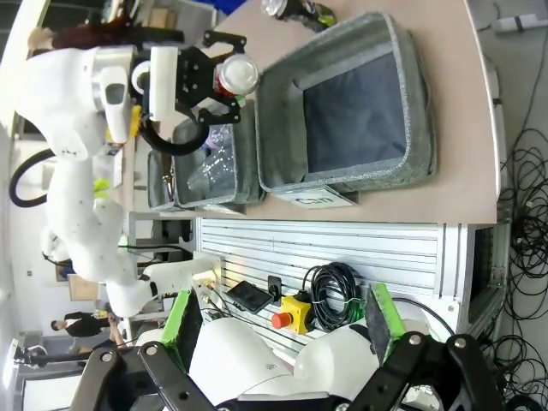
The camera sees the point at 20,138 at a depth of 414.5 centimetres.
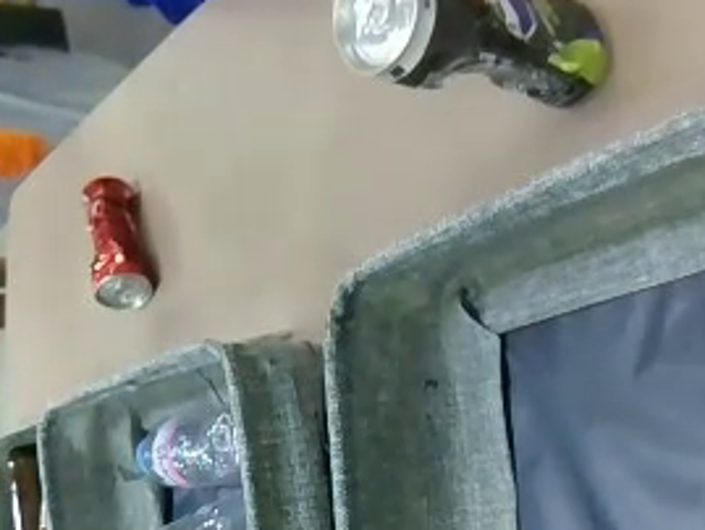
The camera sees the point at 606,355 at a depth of 42.7 centimetres.
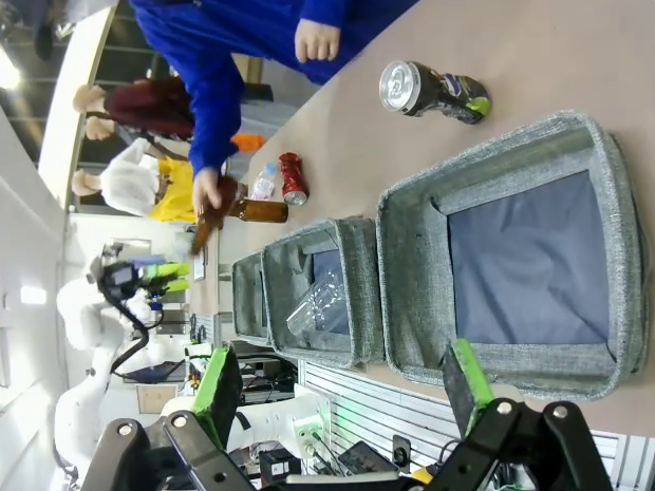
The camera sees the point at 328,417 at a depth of 99.1 centimetres.
